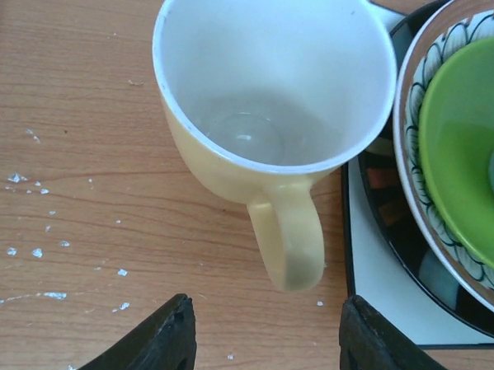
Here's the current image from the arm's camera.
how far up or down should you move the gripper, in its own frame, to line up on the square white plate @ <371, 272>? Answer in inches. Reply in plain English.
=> The TCP, moving up or down in gripper coordinates to center on the square white plate @ <371, 272>, needs to go 1.9 in down.
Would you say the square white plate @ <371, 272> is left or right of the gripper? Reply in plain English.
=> To bring the tool in line with the square white plate @ <371, 272>, nudge it right.
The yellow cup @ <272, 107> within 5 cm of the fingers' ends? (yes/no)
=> no
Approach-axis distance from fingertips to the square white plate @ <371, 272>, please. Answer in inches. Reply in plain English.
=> The fingertips would draw level with the square white plate @ <371, 272> after a forward move of 2.8 in.
